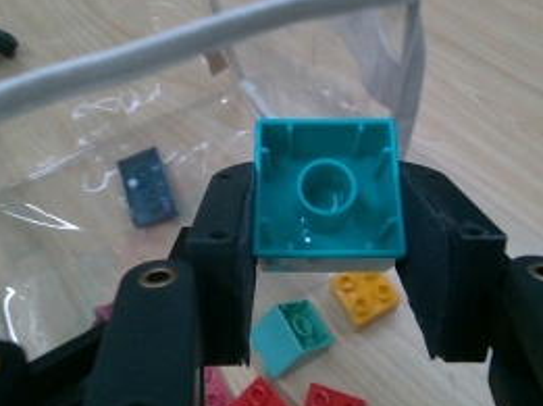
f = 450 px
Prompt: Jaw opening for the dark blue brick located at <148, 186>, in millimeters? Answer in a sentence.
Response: The dark blue brick located at <148, 186> is roughly 31 mm across.

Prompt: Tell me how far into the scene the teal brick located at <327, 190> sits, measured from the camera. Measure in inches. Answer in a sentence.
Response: From the lens, the teal brick located at <327, 190> is about 4.0 in away.

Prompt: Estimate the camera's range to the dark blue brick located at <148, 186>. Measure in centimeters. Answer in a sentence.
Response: From the viewpoint of this photo, the dark blue brick located at <148, 186> is 33.1 cm away.

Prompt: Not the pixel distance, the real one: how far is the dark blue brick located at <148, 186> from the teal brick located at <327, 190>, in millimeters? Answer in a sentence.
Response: Between the dark blue brick located at <148, 186> and the teal brick located at <327, 190>, the distance is 254 mm.

